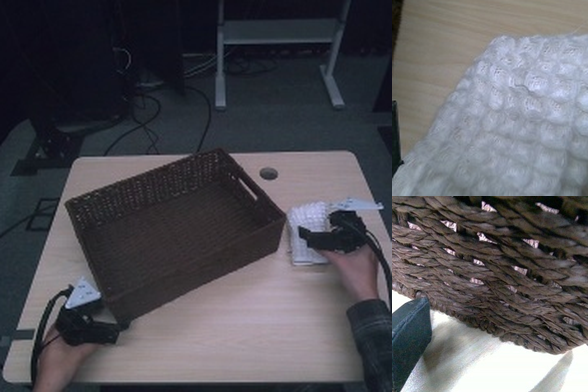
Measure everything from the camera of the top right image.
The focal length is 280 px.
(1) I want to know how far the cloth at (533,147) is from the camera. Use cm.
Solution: About 12.0 centimeters.
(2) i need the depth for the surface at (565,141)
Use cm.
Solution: About 11.8 centimeters.
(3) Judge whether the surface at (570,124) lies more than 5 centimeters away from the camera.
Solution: Yes.
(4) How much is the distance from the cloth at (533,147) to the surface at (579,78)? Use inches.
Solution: Around 1.5 inches, point to point.
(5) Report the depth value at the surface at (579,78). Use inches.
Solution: I'd say 5.1 inches.
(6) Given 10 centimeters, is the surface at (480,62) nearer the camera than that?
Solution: No.
